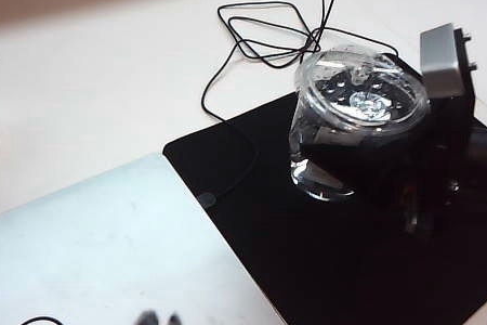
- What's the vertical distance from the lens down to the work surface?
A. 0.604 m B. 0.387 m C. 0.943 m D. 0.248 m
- B.
